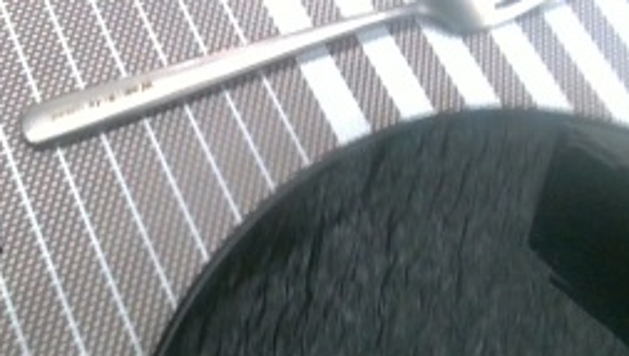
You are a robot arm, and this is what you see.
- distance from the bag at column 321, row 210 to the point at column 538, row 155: bag not visible
- the fork at column 302, row 36 z-depth: 173 millimeters
- the point at column 476, row 8 → the point at column 394, row 3 length: 28 millimeters
- the plate at column 448, row 314 observed depth: 142 millimeters
- the point at column 433, row 265 camera distance: 144 millimeters
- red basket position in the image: not in the image
